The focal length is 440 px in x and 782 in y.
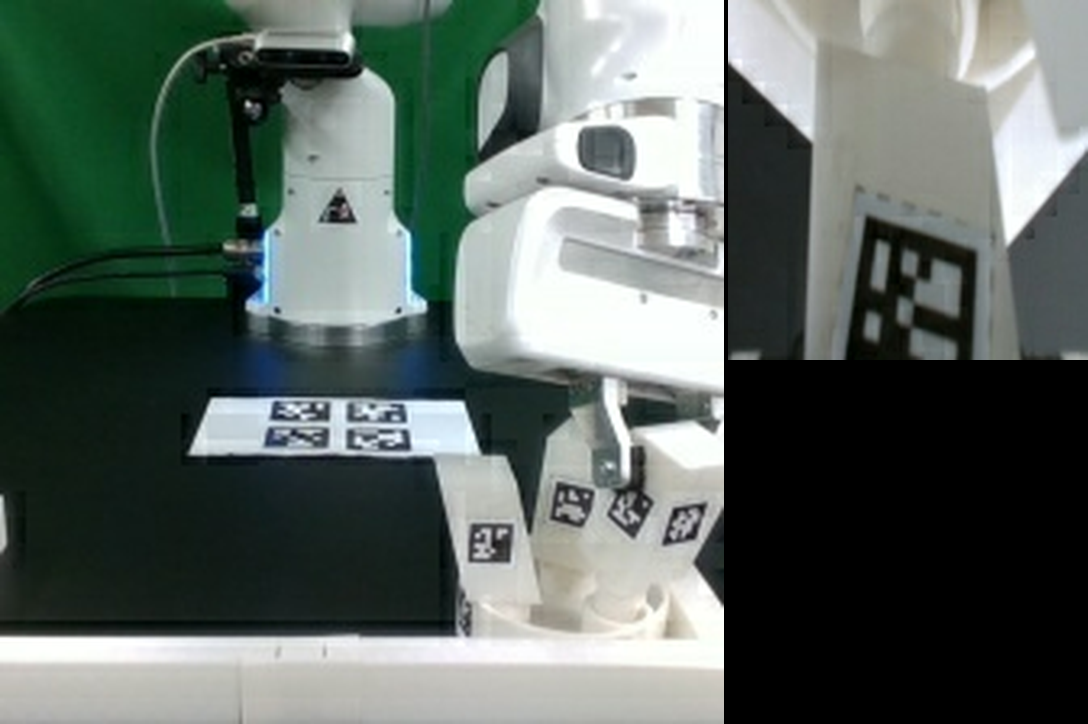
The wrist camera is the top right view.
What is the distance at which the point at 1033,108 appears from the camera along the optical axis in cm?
12.3

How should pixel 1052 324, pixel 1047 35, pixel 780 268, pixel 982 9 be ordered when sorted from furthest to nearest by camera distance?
pixel 780 268 > pixel 1052 324 > pixel 982 9 > pixel 1047 35

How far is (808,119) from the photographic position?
145 millimetres

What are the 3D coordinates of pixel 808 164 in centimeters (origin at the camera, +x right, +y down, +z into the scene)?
(-4.6, -0.4, 20.1)

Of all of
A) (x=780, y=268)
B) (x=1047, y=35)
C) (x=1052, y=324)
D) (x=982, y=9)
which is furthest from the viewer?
(x=780, y=268)

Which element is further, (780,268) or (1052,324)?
(780,268)

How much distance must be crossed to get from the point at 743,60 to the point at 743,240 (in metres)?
0.112

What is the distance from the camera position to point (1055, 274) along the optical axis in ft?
0.634

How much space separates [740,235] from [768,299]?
0.032 m

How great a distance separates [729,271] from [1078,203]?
188 millimetres

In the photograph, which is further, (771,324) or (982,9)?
(771,324)

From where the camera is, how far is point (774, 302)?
257 millimetres

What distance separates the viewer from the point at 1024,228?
0.187m

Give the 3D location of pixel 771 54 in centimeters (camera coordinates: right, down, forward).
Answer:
(-4.3, -2.2, 13.7)

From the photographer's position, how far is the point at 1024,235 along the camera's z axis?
0.188 m

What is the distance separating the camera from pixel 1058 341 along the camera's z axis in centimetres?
21.1

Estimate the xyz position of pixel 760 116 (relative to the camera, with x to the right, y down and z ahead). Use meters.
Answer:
(-0.066, -0.016, 0.195)

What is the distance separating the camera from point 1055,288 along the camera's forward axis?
197 millimetres

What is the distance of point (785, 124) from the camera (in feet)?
0.635

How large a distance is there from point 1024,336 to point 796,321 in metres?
0.128

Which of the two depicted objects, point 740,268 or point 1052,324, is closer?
point 1052,324

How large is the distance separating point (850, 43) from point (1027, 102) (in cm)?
5.4

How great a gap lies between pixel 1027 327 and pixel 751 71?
140 millimetres
